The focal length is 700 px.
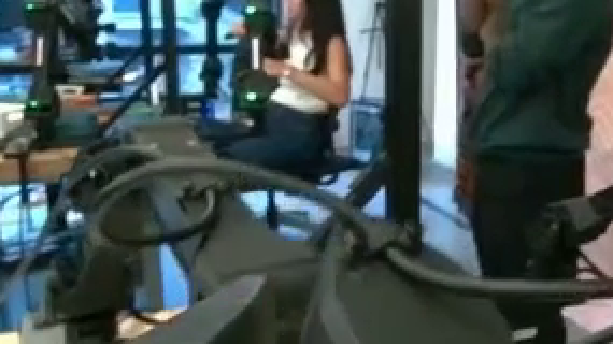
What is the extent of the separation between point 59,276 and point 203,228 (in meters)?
0.444

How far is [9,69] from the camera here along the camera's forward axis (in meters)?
3.396

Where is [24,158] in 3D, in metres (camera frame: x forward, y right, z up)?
(1.973, -0.747, 0.036)

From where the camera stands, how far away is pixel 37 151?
2.048 meters

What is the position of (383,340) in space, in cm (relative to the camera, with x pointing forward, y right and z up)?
(22.5, 2.6, -5.5)

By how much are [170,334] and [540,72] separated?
1.452 metres

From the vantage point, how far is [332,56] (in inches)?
104.83

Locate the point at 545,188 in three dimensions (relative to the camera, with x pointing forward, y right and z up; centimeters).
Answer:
(149.0, 52.8, -3.6)

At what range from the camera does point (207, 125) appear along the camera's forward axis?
2682mm

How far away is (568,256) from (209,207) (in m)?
0.697

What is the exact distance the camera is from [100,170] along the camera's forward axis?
50.8 cm

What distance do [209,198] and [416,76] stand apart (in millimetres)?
465

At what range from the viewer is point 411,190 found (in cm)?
83.8

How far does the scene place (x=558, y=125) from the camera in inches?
57.87

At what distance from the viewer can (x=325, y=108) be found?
270.4 centimetres

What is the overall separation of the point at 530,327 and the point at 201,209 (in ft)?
2.247

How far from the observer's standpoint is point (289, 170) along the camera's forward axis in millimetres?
2697
